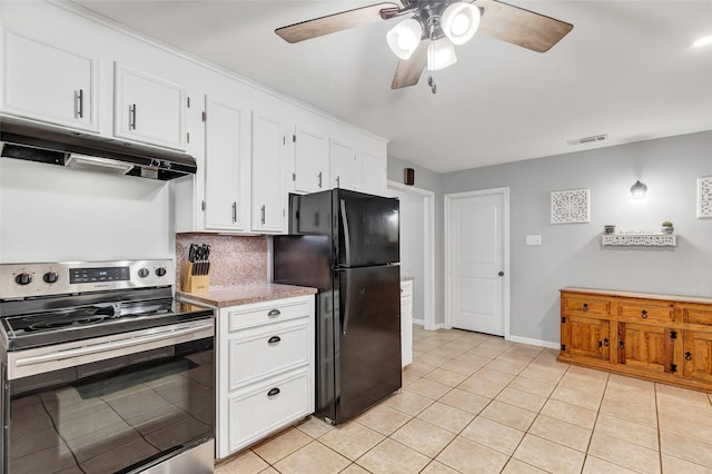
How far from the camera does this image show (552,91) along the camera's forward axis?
2.56 metres

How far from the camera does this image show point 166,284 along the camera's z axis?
7.30 feet

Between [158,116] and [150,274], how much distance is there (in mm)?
967

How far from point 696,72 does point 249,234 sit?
129 inches

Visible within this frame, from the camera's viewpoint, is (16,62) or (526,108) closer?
(16,62)

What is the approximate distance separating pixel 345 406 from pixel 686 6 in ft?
9.74

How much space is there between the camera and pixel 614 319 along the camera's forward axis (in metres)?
3.49

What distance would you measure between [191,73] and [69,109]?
2.36 ft

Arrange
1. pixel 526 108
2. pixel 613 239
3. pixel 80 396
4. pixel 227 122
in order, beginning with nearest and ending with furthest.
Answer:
pixel 80 396 < pixel 227 122 < pixel 526 108 < pixel 613 239

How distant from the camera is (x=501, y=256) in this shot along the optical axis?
4.75m

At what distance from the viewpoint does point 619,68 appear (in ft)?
7.32

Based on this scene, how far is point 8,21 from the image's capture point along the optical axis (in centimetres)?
154

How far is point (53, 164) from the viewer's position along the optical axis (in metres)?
1.76

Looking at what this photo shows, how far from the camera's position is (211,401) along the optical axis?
191cm

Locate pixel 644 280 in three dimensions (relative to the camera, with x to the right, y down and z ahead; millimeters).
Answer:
(3093, 471, 3652)

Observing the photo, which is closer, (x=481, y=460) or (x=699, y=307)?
(x=481, y=460)

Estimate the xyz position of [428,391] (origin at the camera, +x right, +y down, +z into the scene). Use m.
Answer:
(0.64, 1.36, 3.01)

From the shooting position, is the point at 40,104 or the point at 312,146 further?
the point at 312,146

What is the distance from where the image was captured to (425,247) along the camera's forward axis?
5.14m

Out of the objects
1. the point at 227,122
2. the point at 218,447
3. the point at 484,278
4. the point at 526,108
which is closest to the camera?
the point at 218,447

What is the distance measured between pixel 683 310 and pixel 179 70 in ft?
15.0

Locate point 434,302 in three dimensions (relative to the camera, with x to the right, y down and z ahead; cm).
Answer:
(118, 98, 513)

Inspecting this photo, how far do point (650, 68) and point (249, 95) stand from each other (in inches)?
106
